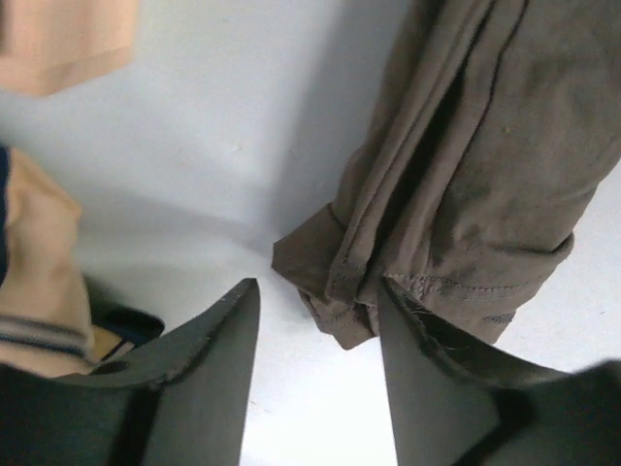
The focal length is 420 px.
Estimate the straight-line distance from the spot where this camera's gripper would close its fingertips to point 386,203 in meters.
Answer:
0.039

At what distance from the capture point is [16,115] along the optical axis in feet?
0.498

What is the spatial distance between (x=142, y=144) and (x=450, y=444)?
0.466ft

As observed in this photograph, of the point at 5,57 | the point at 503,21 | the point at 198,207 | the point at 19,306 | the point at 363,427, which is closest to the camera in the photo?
the point at 5,57

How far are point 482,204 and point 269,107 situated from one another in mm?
81

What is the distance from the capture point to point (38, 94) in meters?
0.097

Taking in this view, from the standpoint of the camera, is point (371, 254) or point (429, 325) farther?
point (371, 254)

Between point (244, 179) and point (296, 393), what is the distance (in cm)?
12.6

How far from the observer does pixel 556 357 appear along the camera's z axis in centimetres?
21.1

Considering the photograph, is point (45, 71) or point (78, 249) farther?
point (78, 249)

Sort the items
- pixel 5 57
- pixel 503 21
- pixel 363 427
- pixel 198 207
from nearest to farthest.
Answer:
pixel 5 57, pixel 503 21, pixel 198 207, pixel 363 427

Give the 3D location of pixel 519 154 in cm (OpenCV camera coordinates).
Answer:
(6.5, -2.4, 12.8)

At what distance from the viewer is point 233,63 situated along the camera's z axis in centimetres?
14.3

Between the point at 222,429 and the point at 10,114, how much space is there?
0.137 m

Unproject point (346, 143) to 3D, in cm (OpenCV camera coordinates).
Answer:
(1.4, -3.4, 15.6)

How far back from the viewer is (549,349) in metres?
0.209

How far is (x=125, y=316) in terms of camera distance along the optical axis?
7.39 inches

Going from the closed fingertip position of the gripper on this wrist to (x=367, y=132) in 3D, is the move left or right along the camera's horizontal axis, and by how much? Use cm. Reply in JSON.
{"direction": "right", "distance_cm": 1.9}

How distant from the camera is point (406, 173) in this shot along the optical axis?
0.135 m

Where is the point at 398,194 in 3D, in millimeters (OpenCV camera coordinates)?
(29, -13, 139)

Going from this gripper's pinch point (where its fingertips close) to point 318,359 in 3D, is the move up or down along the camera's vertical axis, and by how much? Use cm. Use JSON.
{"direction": "down", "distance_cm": 4.5}

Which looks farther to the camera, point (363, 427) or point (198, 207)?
point (363, 427)

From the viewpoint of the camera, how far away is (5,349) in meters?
0.131

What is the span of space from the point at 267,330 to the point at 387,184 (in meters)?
0.103

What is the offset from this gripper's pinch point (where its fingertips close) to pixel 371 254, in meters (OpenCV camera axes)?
(0.020, -0.011, 0.001)

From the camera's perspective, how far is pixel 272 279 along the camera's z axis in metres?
0.188

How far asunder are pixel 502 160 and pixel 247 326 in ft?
0.304
